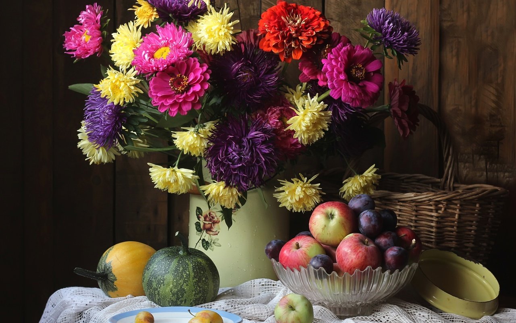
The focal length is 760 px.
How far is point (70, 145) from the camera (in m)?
1.586
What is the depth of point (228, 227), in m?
1.278
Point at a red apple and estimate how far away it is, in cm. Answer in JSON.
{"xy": [332, 222], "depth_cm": 115.5}
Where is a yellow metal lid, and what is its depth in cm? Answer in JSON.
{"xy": [455, 284], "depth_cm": 122.6}
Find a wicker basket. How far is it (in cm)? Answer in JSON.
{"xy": [440, 204], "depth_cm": 129.5}
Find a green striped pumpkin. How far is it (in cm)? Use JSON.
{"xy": [180, 276], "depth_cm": 116.9}
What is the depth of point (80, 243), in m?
1.599
